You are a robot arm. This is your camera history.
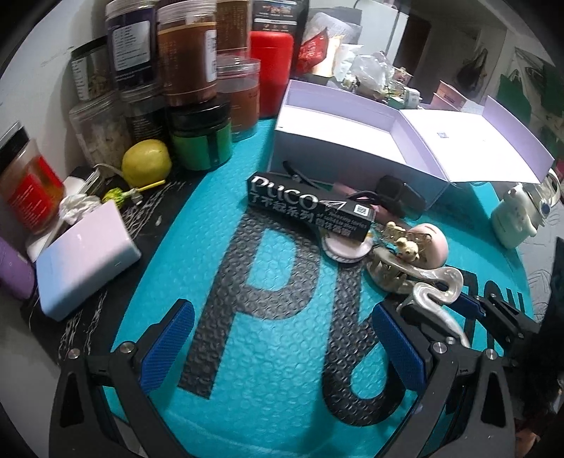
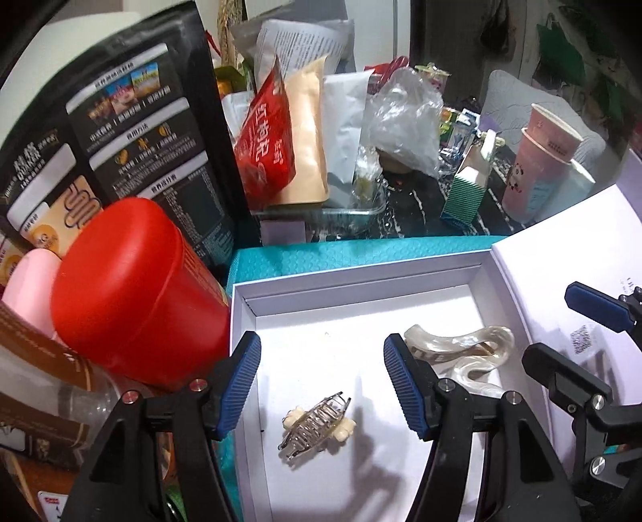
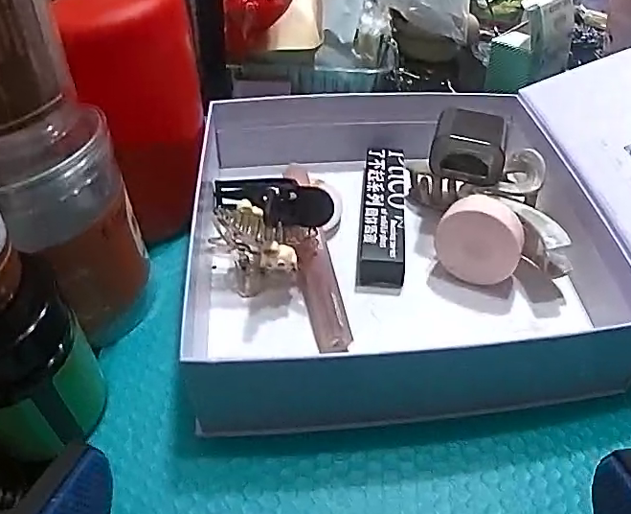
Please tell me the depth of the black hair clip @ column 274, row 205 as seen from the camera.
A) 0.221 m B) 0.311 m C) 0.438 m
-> B
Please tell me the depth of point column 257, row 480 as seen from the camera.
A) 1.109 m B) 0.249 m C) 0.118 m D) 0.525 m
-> B
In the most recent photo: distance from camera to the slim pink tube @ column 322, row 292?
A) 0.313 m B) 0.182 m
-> A
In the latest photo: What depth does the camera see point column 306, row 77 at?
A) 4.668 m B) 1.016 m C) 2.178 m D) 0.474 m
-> D
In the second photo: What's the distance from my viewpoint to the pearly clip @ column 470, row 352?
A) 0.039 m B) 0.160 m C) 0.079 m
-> B
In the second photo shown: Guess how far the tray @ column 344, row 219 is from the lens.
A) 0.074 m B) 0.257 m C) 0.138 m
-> B
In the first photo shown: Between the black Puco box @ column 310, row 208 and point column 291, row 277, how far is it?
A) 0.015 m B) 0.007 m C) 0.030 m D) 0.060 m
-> D
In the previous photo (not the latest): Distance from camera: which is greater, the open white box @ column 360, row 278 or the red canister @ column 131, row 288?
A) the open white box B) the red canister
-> A
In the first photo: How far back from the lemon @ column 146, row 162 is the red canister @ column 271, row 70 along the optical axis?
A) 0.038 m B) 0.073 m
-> B
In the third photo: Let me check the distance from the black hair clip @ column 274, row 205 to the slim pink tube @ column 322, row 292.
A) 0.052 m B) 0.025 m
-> A
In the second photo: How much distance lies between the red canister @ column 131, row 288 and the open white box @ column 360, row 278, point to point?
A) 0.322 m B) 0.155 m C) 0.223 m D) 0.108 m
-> B
